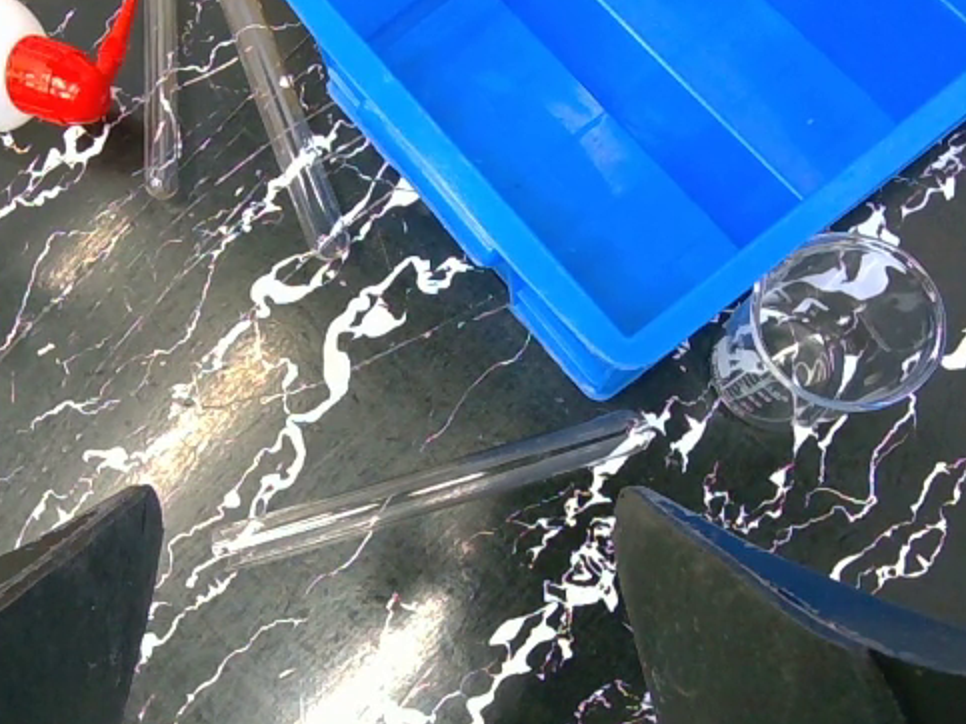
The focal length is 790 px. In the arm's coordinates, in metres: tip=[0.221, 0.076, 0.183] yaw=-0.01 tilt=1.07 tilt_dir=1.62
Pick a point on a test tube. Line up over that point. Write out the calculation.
Test tube: at (277, 535)
Spot straight below the gripper: (441, 534)
Error right in the picture ≈ -0.069 m
Error up in the picture ≈ 0.000 m
Picture right, in the arm's axes = (cos(yaw), sin(yaw)) = (cos(-0.01), sin(-0.01)) = (1.000, -0.010)
Picture up, in the arm's axes = (-sin(yaw), cos(yaw)) = (0.010, 1.000)
Move = error right × picture right + error up × picture up = -0.069 × (1.000, -0.010) + 0.000 × (0.010, 1.000) = (-0.069, 0.001) m
New position = tip + move = (0.221, 0.076) + (-0.069, 0.001) = (0.152, 0.077) m
Distance to move = √((-0.069)² + 0.001²) = 0.069 m
Lined up before moving (within 0.02 m)? 0.069 ≥ 0.02, so no
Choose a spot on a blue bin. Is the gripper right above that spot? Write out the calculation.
Blue bin: at (633, 105)
Spot straight below the gripper: (441, 534)
Error right in the picture ≈ 0.082 m
Error up in the picture ≈ 0.166 m
Picture right, in the arm's axes = (cos(yaw), sin(yaw)) = (cos(-0.01), sin(-0.01)) = (1.000, -0.010)
Picture up, in the arm's axes = (-sin(yaw), cos(yaw)) = (0.010, 1.000)
Move = error right × picture right + error up × picture up = 0.082 × (1.000, -0.010) + 0.166 × (0.010, 1.000) = (0.084, 0.165) m
New position = tip + move = (0.221, 0.076) + (0.084, 0.165) = (0.305, 0.241) m
Distance to move = √(0.084² + 0.165²) = 0.185 m
Lined up (within 0.02 m)? 0.185 ≥ 0.02, so no
